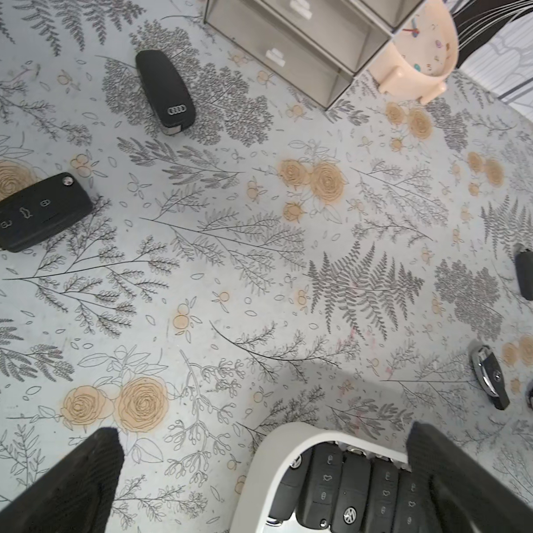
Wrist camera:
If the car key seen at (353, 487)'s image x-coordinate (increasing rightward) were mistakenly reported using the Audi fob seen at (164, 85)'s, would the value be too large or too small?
Too small.
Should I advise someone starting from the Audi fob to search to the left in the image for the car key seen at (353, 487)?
No.
